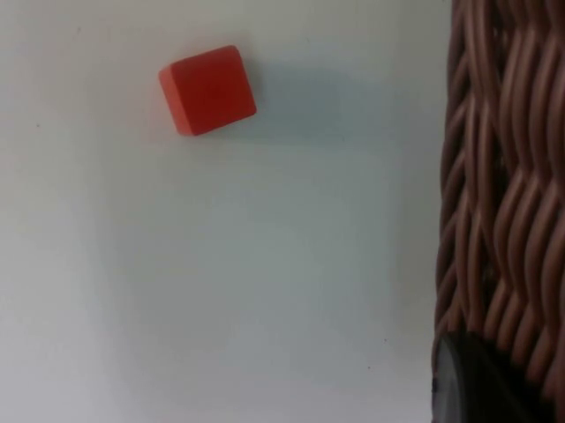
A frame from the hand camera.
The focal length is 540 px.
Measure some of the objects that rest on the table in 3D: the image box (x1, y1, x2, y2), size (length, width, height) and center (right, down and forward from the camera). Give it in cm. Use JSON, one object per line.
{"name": "red cube", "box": [159, 46, 257, 136], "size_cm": [3.2, 2.9, 3.0], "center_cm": [-3.4, -5.1, 23.3]}

